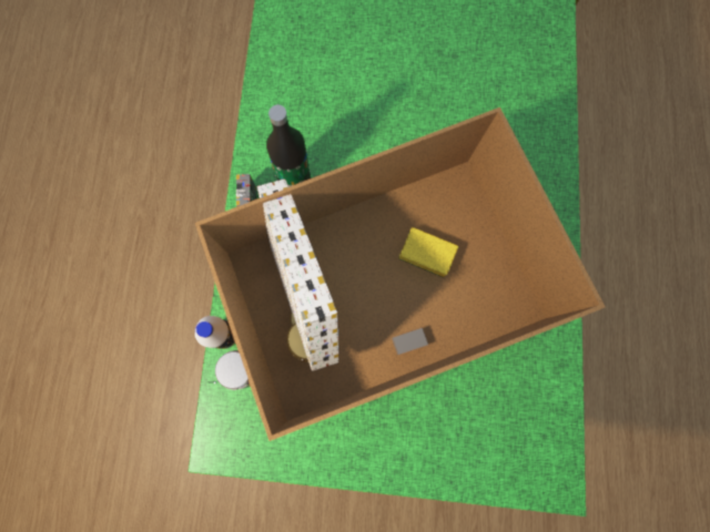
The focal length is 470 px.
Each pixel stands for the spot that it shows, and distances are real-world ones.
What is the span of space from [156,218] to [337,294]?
118.6 cm

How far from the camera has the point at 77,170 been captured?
6.338 feet

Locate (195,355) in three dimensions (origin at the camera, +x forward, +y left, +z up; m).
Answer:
(1.784, 0.613, -0.344)

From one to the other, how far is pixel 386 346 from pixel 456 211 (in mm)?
342

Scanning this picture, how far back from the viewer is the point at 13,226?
187.3 centimetres

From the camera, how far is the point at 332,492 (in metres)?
1.696

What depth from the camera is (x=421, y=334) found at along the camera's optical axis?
0.997 m

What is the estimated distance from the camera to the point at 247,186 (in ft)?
3.270

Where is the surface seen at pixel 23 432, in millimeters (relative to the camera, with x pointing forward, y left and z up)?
(1705, 1251, -632)

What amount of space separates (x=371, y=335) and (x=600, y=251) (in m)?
1.294

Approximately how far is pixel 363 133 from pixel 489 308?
49.2 cm

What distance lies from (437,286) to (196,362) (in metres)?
1.123

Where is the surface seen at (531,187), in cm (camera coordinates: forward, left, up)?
(88.6, -32.0, 14.2)

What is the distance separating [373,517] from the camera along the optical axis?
5.522ft

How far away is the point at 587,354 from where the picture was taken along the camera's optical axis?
1.825m

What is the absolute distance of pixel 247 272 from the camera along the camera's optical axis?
1041 mm

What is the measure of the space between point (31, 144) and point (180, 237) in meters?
0.803

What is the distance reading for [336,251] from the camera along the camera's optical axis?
105.6 cm
